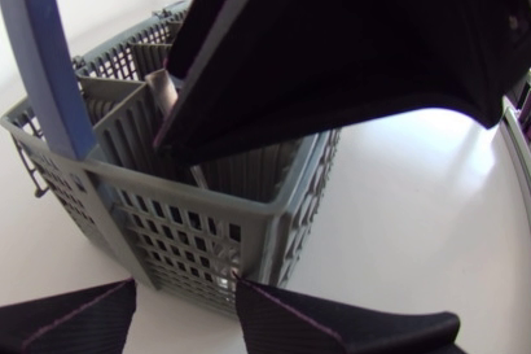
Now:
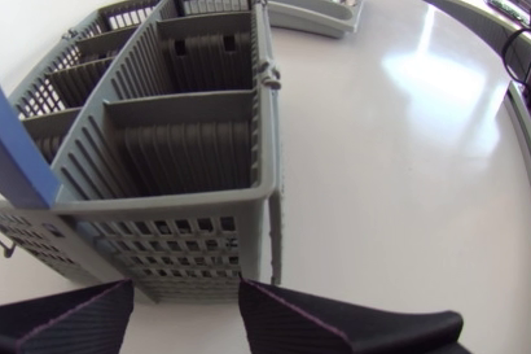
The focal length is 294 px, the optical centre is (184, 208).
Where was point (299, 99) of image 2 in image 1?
hidden
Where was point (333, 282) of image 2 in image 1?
[342, 298]
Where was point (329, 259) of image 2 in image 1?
[338, 277]
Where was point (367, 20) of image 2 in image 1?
hidden
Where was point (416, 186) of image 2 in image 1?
[416, 209]
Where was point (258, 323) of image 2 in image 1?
on the gripper
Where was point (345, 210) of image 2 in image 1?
[352, 231]
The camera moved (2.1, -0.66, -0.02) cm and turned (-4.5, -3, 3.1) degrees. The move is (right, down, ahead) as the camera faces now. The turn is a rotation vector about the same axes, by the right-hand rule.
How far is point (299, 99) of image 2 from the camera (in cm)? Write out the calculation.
Match in image 1: hidden, so can't triangulate
Depth by eye ~ 26.2 cm
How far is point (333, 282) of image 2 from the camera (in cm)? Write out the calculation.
Match in image 1: (342, 298)
Lens distortion: too large to triangulate
Depth by eye ~ 16.5 cm
